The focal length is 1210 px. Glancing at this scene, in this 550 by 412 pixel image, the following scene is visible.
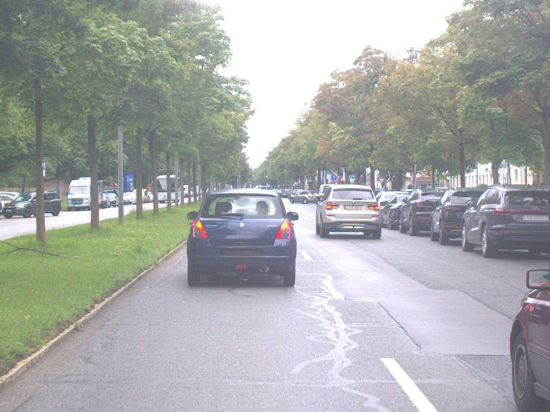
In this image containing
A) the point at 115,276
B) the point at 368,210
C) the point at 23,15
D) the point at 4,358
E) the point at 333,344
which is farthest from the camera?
the point at 368,210

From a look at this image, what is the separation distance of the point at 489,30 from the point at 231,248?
10846mm

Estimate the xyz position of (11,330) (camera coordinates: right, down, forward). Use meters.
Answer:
(-2.42, 1.14, 11.09)

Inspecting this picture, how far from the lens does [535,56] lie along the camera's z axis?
83.2ft

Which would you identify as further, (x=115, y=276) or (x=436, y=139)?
(x=436, y=139)

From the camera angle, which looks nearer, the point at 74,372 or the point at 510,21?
the point at 74,372

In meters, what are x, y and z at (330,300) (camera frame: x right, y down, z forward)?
(0.76, 1.28, 16.54)

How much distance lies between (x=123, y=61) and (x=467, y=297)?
9.44 m

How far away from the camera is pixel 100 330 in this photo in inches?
508

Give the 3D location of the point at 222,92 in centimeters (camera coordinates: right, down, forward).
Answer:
(-188, -405, 4356)

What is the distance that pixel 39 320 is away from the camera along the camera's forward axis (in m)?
11.7

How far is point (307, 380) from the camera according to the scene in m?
9.72

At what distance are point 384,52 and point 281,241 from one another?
2011 inches

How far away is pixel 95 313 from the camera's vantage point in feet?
45.2

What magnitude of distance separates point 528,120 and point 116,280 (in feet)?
64.6

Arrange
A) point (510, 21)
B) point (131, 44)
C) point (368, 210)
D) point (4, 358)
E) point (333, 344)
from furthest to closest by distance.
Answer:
point (368, 210) > point (510, 21) > point (131, 44) > point (333, 344) > point (4, 358)

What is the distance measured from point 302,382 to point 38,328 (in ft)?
9.48

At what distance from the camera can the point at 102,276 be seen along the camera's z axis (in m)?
17.3

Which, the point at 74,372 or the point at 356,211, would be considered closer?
the point at 74,372

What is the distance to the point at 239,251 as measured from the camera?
1741 centimetres

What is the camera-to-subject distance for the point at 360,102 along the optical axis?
68.6m

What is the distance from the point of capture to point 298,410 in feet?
27.2

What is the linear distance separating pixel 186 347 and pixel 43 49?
916 centimetres
